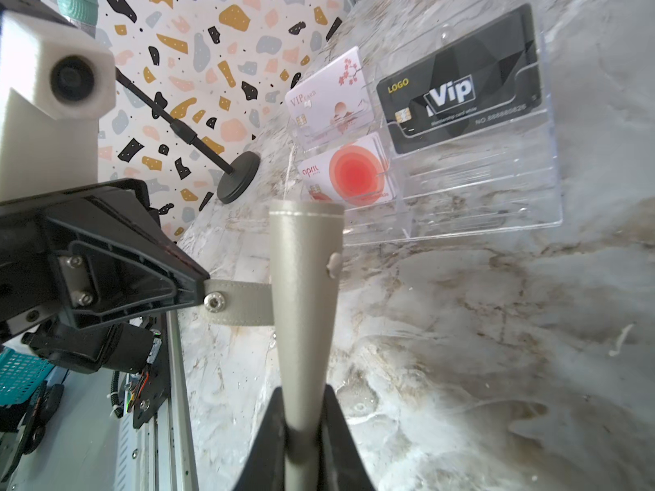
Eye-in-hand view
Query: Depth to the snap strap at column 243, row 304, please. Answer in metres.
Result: about 0.136 metres
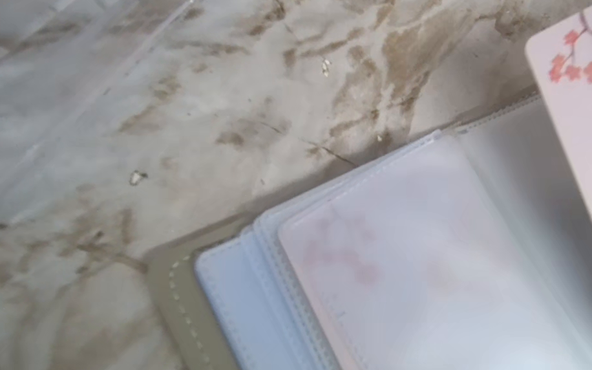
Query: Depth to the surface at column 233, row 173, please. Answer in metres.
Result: about 0.122 metres
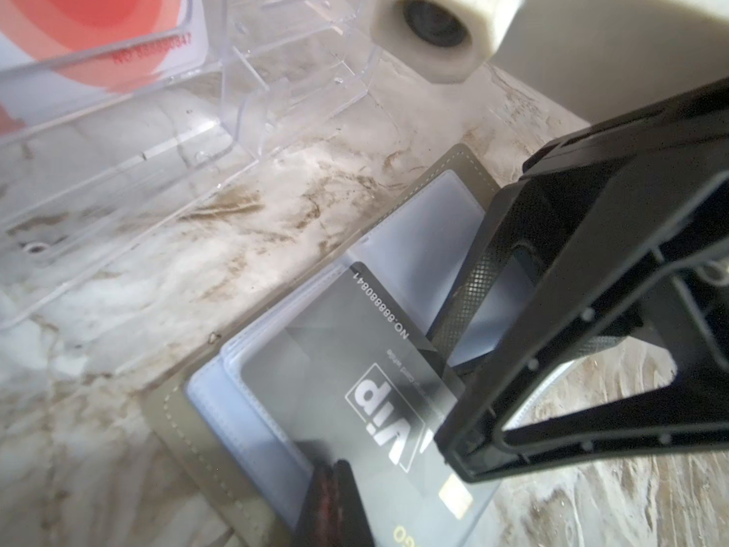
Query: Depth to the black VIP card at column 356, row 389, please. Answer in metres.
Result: about 0.102 metres
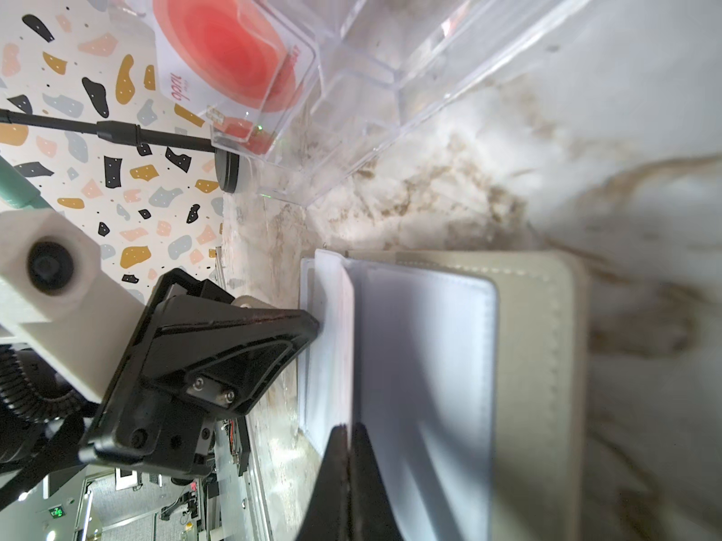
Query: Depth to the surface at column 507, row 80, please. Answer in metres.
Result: about 0.073 metres
